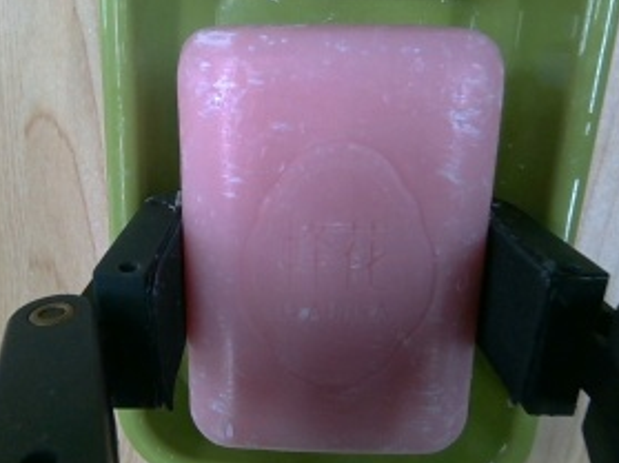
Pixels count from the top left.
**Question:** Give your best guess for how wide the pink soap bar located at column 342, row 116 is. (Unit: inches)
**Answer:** 1.9 in

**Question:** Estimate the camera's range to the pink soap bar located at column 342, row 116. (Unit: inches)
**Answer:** 2.7 in

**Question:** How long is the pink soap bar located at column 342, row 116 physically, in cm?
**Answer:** 6.8 cm

